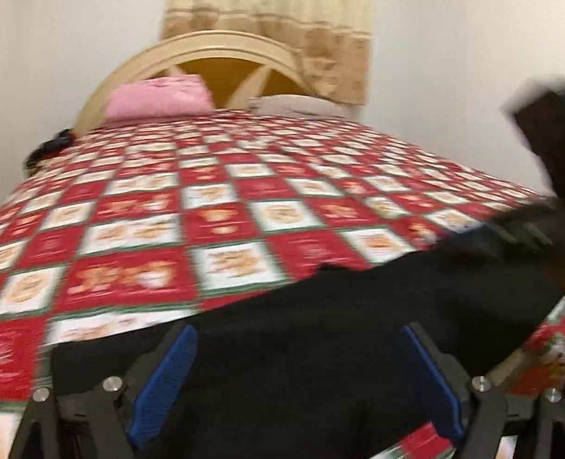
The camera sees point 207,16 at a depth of 54.6 inches.
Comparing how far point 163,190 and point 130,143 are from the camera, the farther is point 130,143.
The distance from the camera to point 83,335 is 7.2 inches.
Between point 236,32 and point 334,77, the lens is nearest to point 236,32.
